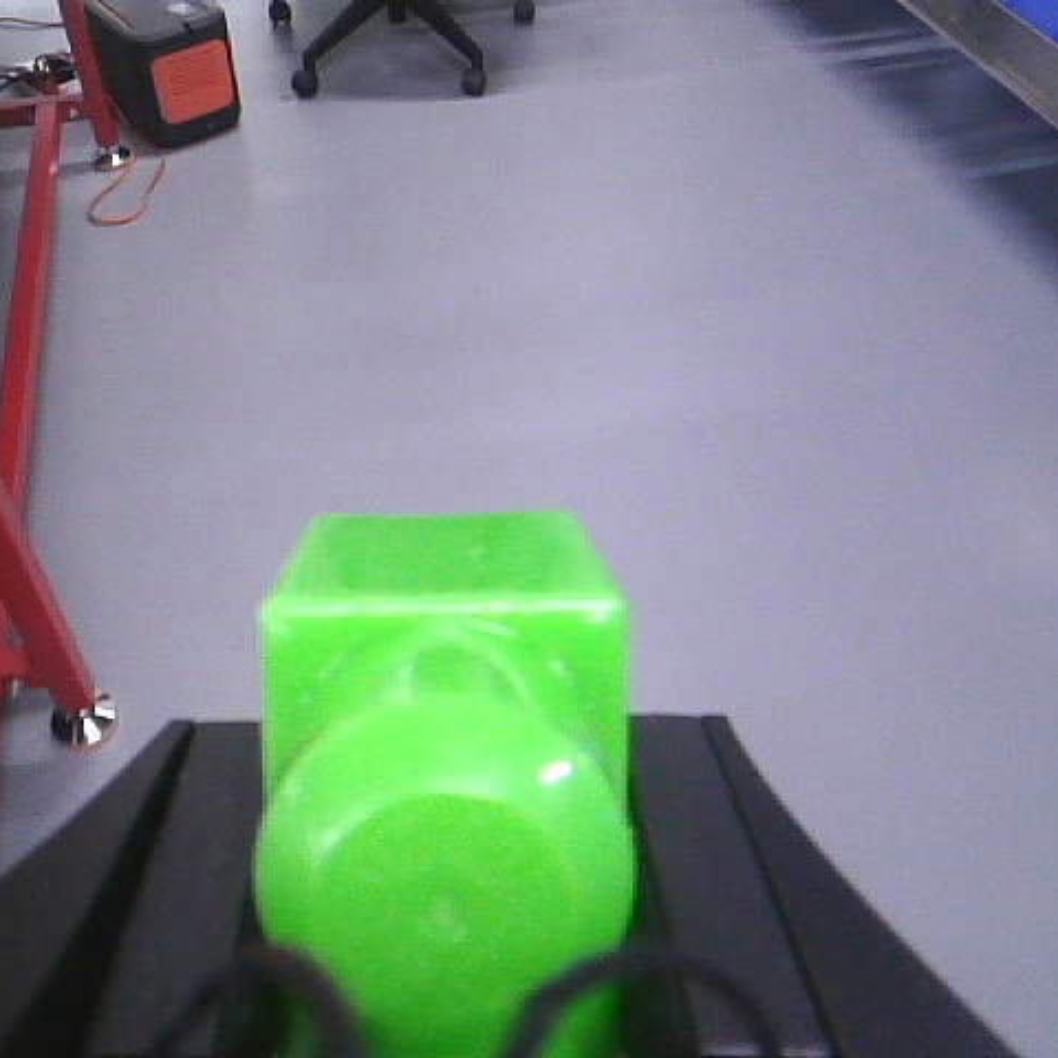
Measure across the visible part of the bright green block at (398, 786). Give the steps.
Physical size ≈ 3.0 cm
Opposite edges: (268, 789), (625, 782)
Size in the image = sqrt((625 - 268)^2 + (789 - 782)^2) = 357 px
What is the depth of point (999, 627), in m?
1.418
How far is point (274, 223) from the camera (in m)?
2.094
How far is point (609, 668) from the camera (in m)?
0.098
